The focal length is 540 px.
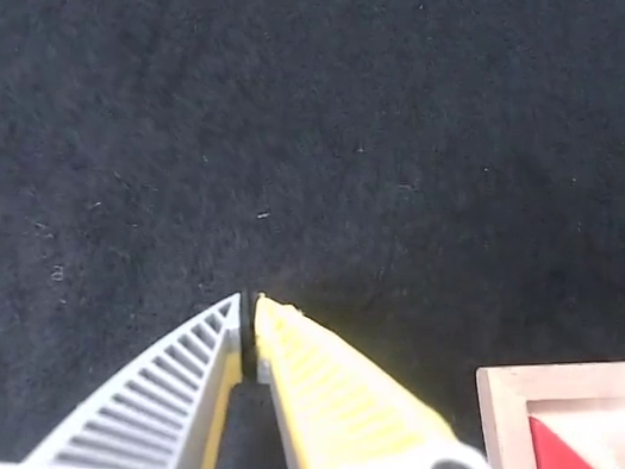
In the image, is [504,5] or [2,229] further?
[504,5]

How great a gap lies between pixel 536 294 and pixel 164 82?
14.4cm

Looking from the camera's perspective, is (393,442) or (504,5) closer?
(393,442)

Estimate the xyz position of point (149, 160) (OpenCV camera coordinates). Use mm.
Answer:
(-55, -25, 178)

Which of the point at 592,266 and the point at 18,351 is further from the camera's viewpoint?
the point at 592,266

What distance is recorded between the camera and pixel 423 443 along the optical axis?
0.083 meters

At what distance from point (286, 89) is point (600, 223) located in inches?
4.64

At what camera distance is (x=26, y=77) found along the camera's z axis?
18.0 cm

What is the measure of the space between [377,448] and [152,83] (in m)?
0.148

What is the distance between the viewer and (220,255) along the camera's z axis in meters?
0.172

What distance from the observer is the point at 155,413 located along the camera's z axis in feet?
0.293

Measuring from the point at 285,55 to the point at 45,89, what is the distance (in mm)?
84

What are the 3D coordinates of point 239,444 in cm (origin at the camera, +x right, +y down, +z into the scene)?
(-2.1, 6.1, 15.9)

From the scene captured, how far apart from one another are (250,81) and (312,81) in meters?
0.022

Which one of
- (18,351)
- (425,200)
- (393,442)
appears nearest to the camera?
(393,442)

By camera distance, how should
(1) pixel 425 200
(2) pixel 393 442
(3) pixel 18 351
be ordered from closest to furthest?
1. (2) pixel 393 442
2. (3) pixel 18 351
3. (1) pixel 425 200

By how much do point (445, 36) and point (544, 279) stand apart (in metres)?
0.095

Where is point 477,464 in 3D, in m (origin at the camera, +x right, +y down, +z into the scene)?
(0.023, 0.032, 0.079)

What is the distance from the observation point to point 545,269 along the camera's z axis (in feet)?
0.610

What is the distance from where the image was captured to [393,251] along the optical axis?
0.180 metres

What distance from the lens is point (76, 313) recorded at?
0.162 metres

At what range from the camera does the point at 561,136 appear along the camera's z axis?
20.0 centimetres

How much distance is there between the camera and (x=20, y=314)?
6.28 inches
